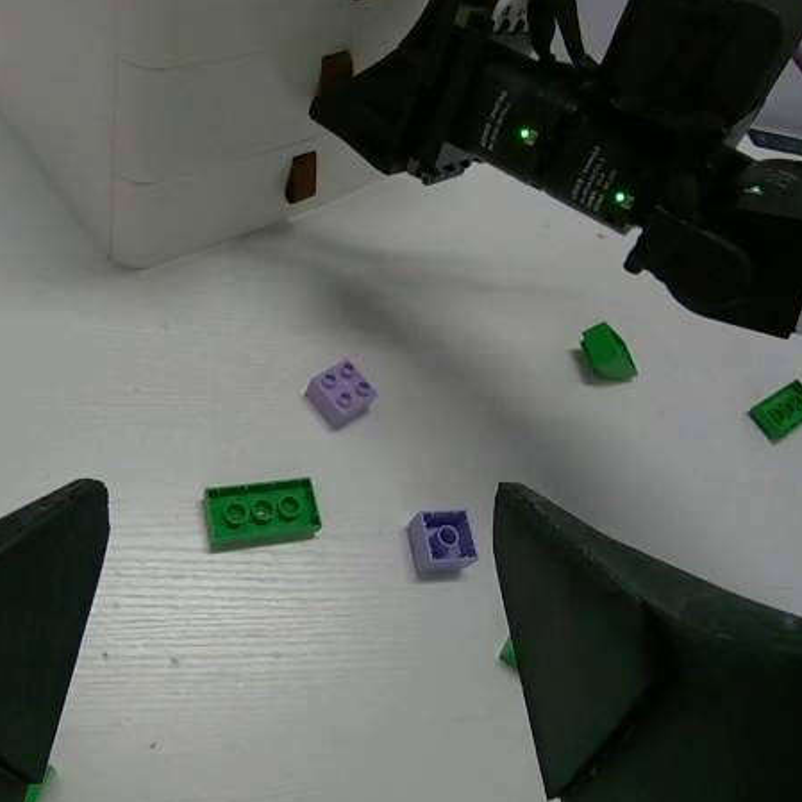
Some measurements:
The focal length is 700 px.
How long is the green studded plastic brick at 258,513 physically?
about 2.5 inches
